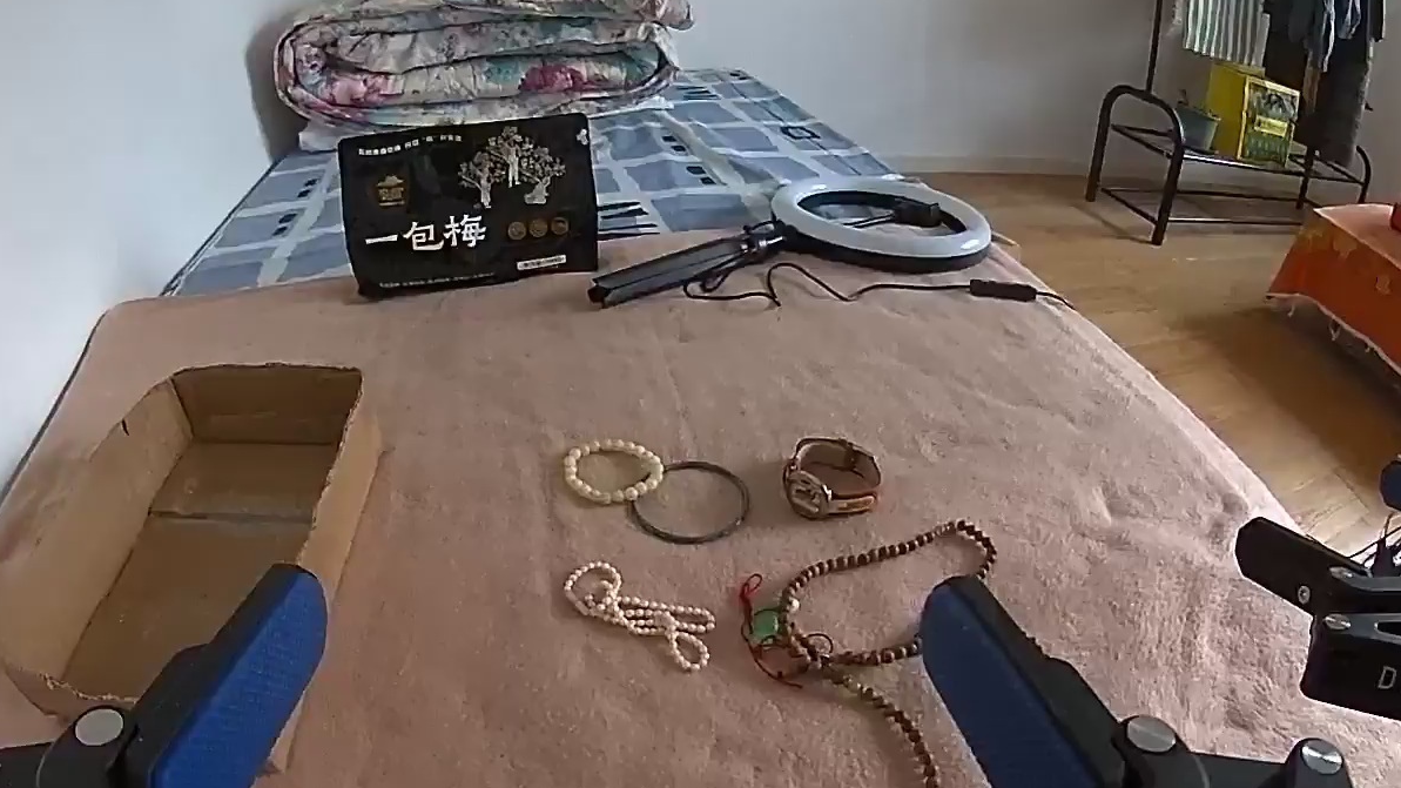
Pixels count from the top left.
i need to know: does the cardboard box at pixel (231, 473) go farther from the camera or closer to the camera when it's moved to the black snack bag at pixel (479, 203)?
farther
in the photo, does the black snack bag at pixel (479, 203) have to go down or up to get to the cardboard box at pixel (231, 473)?
down
Across the image, toward the cardboard box at pixel (231, 473), which way does the black snack bag at pixel (479, 203) need to go? Left or right?
left
Is the black snack bag at pixel (479, 203) narrow enough for the jaws at an opening of 8 inches?
yes
